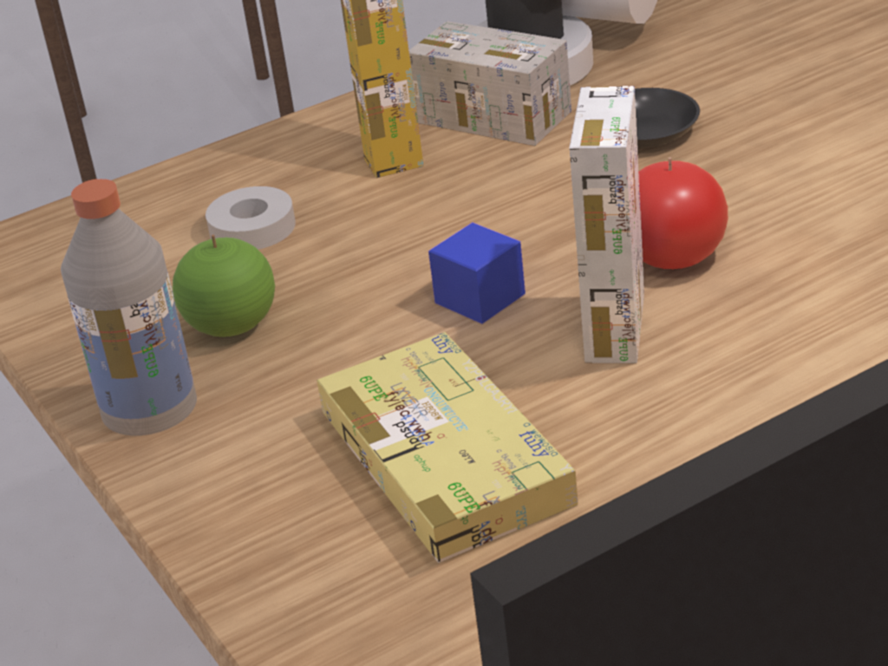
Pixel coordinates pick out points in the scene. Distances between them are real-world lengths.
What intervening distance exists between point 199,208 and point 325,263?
6.14 inches

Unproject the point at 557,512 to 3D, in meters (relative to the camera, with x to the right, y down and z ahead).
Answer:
(0.072, 0.114, 1.078)

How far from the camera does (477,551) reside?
1.06m

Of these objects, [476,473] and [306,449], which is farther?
[306,449]

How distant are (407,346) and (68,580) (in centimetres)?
124.2

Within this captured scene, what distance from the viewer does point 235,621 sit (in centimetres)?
103.0

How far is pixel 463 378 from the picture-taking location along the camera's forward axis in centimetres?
115.8

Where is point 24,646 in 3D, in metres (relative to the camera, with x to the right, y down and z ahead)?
(-0.542, 0.406, 2.199)

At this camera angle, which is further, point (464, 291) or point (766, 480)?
point (464, 291)

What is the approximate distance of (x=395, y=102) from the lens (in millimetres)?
1427

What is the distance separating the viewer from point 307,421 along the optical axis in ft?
3.90

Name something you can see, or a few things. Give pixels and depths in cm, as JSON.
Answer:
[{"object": "box", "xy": [447, 446], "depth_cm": 110.0}]

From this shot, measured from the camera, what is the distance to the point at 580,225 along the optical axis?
44.97 inches

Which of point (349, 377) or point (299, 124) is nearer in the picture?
point (349, 377)

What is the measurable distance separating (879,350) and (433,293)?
0.34 metres

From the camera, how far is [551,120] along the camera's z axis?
1.49 m

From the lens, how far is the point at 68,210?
4.828 feet

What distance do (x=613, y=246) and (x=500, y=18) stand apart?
0.46m
